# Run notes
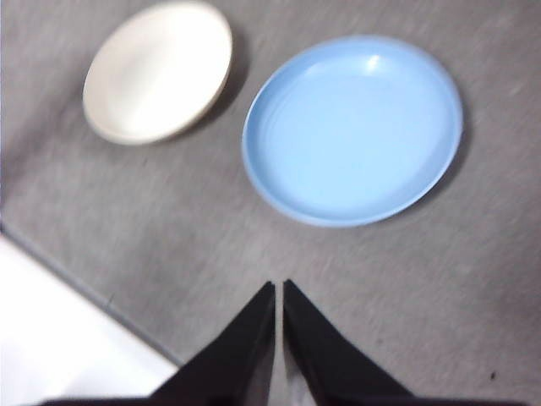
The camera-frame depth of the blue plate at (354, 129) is 37cm.
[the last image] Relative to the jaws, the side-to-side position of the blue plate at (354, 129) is 8cm to the right.
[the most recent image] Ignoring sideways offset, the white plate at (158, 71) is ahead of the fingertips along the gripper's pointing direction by 40cm.
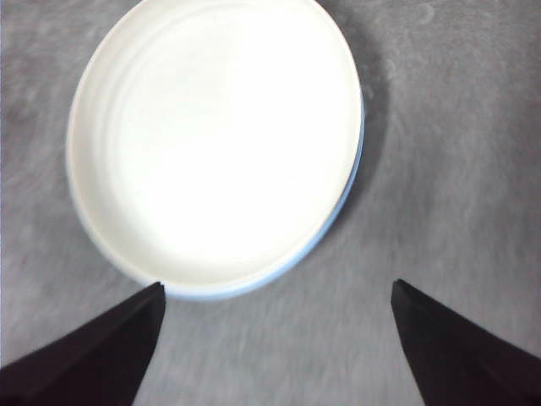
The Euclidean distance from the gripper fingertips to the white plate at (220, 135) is 17cm.
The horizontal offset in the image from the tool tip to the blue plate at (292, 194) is 1cm to the right.
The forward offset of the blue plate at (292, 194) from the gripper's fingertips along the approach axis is 12cm.
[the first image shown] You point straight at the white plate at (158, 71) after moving 15cm to the left and 5cm up.
